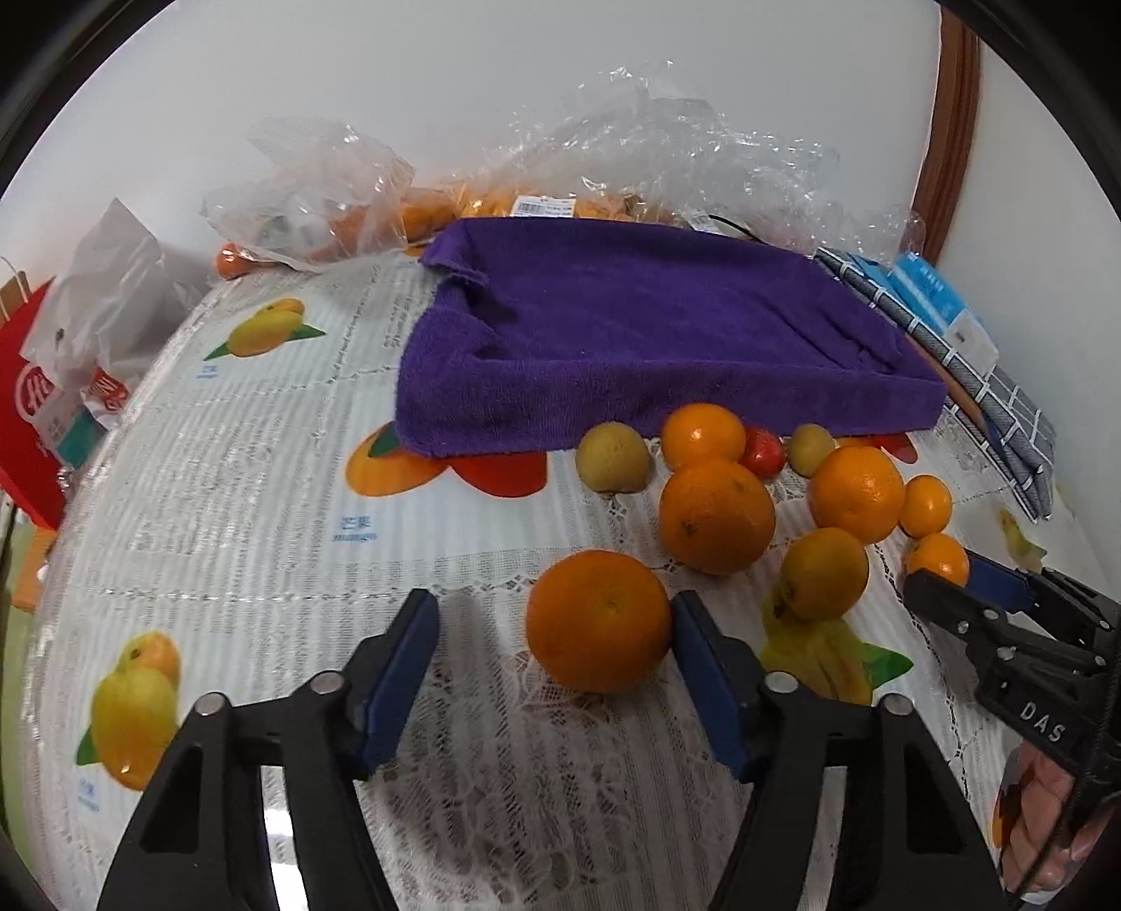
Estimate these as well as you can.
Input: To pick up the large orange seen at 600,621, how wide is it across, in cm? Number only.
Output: 3.8
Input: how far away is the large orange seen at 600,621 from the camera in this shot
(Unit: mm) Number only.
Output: 100
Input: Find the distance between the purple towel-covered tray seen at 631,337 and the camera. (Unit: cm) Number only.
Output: 23.1
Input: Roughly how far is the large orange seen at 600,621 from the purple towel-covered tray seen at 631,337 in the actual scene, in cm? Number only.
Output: 17.9
